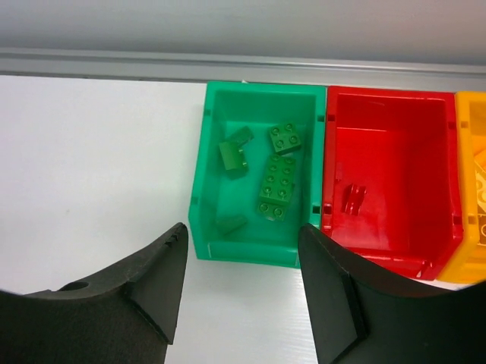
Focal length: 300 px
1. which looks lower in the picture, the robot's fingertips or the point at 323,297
the point at 323,297
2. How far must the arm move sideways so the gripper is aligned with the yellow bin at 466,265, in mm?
207 millimetres to the right
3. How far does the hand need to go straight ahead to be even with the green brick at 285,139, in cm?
18.5 centimetres
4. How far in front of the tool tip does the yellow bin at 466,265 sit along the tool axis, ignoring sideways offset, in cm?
4.3 centimetres
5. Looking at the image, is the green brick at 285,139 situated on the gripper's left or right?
right
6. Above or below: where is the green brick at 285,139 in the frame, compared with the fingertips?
above
